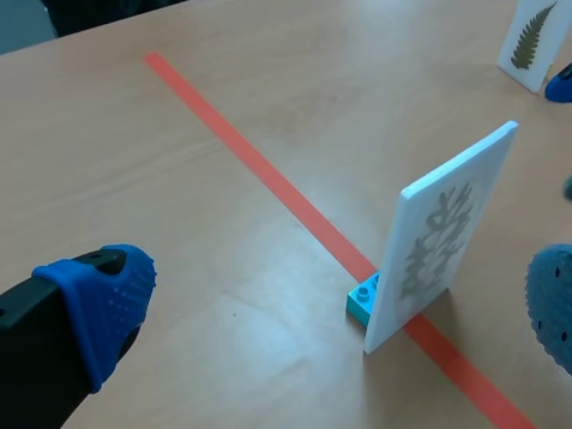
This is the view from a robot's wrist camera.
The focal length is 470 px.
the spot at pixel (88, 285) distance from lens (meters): 0.089
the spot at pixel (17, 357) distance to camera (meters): 0.075
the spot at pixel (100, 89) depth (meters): 0.504
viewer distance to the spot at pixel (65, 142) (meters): 0.452
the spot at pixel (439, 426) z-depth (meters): 0.280
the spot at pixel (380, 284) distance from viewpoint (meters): 0.257
